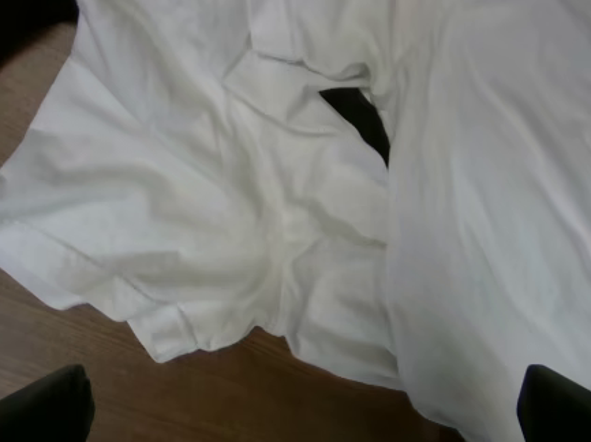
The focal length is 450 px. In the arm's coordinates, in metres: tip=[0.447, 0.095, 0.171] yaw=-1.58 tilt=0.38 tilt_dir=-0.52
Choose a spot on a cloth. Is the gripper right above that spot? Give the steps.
Cloth: pixel (191, 206)
Spot straight below the gripper: (250, 248)
Offset right in the image ≈ -0.034 m
Offset up in the image ≈ 0.026 m
Image right, in the arm's axes = (cos(yaw), sin(yaw)) = (cos(-1.58), sin(-1.58)) = (-0.009, -1.000)
Image up, in the arm's axes = (-sin(yaw), cos(yaw)) = (1.000, -0.009)
Move = offset right * image right + offset up * image up = -0.034 * (-0.009, -1.000) + 0.026 * (1.000, -0.009) = (0.026, 0.034) m
New position = tip + move = (0.447, 0.095) + (0.026, 0.034) = (0.473, 0.129) m
Length of the move = sqrt(0.026^2 + 0.034^2) = 0.043 m
Lined up (within 0.02 m)? 0.043 >= 0.02, so no
